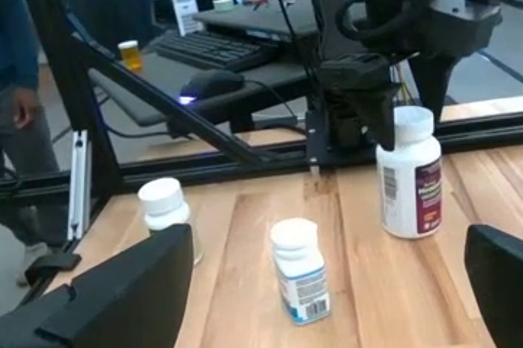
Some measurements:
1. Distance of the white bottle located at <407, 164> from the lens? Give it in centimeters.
Depth: 45.7 centimeters.
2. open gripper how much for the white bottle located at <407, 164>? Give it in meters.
Approximately 0.060 meters.
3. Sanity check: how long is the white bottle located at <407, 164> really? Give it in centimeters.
About 13.8 centimeters, I think.
